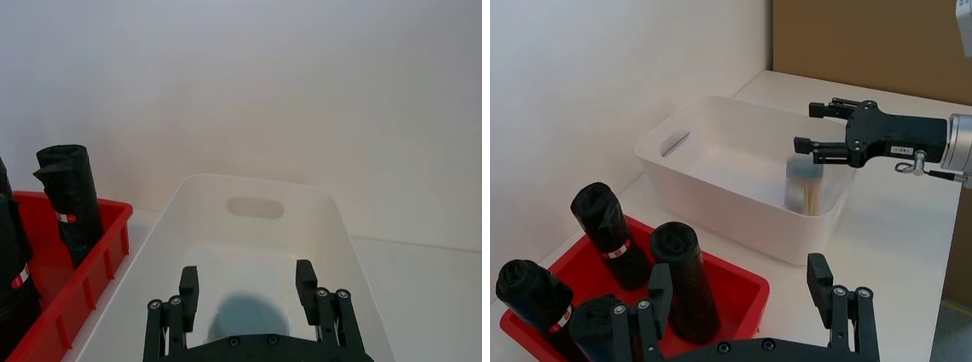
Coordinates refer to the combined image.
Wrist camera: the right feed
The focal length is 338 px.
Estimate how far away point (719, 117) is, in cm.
60.7
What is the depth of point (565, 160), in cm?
48.1
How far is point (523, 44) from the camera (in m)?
0.390
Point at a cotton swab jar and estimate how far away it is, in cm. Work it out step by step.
Pixel: (804, 190)
Endpoints: (786, 184), (820, 187)
Size in the image = √((820 − 786)² + (187 − 184)²) = 34 px
Actual size ≈ 4.5 cm
Depth = focal length × actual size ÷ size in the image = 338 × 4.5 ÷ 34 = 44.7 cm
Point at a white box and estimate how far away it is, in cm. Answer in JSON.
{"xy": [707, 182], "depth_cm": 42.1}
